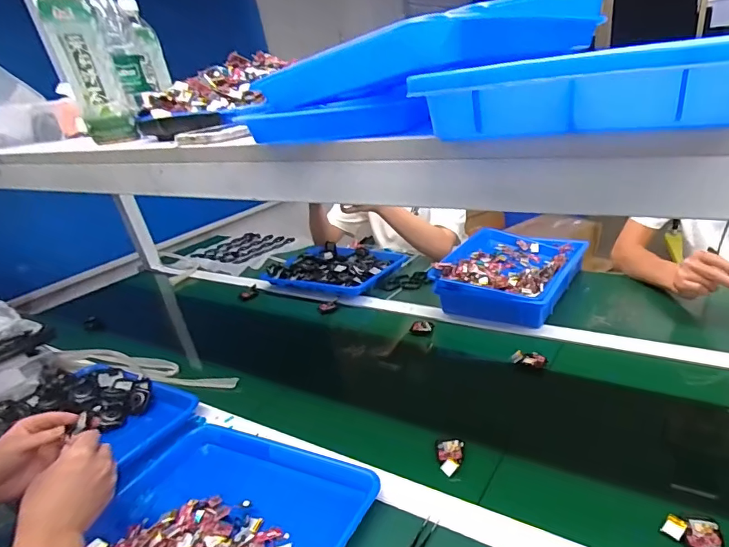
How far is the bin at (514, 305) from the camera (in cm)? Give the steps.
Edge pixels: (431, 269), (568, 288)
True size ~ 31.5 cm
Size in the image = sqrt((568 - 431)**2 + (288 - 269)**2) = 138 px
Focal length ~ 450 px
Depth = focal length * true size / size in the image = 450 * 31.5 / 138 = 102.7 cm
